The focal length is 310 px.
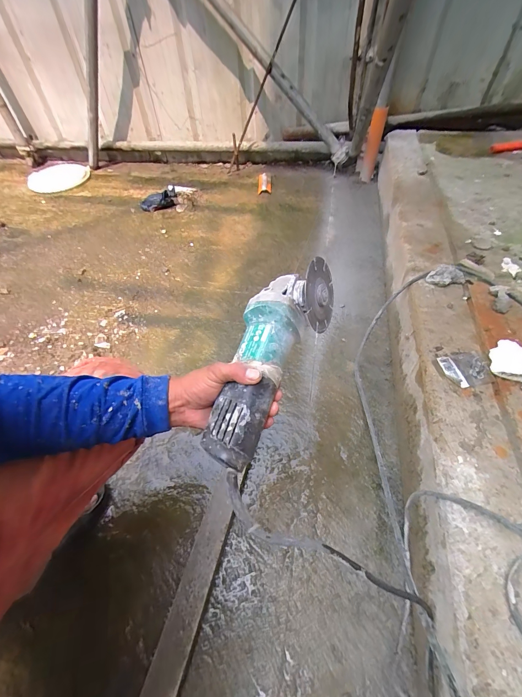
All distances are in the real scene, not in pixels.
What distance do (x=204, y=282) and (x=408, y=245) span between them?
62.7cm

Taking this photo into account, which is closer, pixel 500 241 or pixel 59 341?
pixel 500 241

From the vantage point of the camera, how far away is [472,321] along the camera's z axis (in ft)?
2.141

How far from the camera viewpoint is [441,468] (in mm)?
482

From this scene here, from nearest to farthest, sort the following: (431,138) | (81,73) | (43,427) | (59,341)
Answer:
1. (43,427)
2. (59,341)
3. (431,138)
4. (81,73)

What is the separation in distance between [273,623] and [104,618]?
284 mm

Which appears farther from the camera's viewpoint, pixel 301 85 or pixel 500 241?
pixel 301 85

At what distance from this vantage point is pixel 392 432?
0.705 m

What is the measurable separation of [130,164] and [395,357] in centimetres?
162.9

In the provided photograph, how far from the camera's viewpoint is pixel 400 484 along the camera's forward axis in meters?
0.633

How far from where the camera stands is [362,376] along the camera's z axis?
2.625ft

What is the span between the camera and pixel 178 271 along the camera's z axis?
1104 mm

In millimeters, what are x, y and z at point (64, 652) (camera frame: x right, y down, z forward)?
(-311, 481, 497)

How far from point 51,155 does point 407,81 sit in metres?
1.647

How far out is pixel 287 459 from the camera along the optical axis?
2.231 ft

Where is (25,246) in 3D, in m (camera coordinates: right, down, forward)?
(-0.908, -0.392, 1.210)

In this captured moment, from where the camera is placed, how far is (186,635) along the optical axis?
0.486m

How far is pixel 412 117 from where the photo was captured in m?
1.217

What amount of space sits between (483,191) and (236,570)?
3.882 ft

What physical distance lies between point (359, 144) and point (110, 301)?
1.122 metres

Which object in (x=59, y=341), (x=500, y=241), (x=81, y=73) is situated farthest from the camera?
(x=81, y=73)

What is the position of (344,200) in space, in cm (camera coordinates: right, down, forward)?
(35.0, -61.4, 130.7)

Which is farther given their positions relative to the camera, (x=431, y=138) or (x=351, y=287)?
(x=431, y=138)
